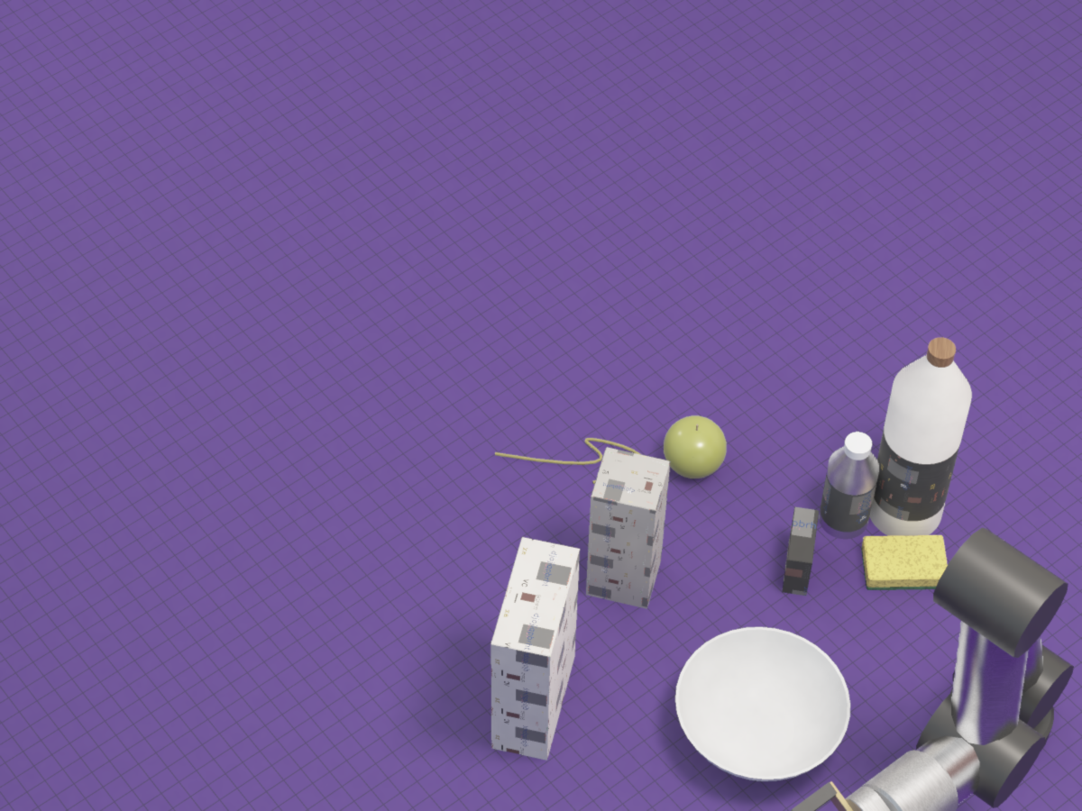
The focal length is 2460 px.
- how far apart the box at [534, 648] and the sponge at [903, 561]
Use centimeters. Leave out the unit.
= 53
- Taking 700 cm as the threshold, is point [625, 591] beyond it from the camera?
= no
- Please report the distance between the lens and the bowl at [763, 704]. Use centimeters. Leave out the unit.
= 277
- Less than 180 cm from the camera: is that where the box at [534, 648] is?
= no
